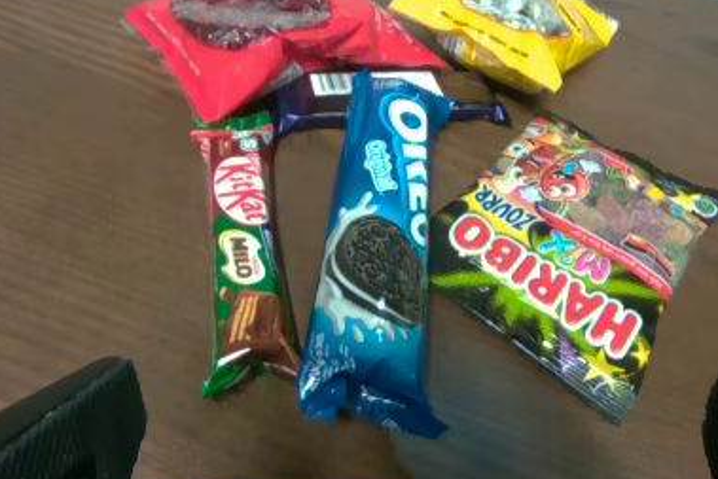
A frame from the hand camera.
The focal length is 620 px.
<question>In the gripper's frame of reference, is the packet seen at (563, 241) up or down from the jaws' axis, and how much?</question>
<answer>Shift 86 mm down.</answer>
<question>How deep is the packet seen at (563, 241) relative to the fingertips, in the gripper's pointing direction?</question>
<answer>181 mm more.</answer>
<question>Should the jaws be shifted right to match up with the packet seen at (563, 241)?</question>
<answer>yep</answer>
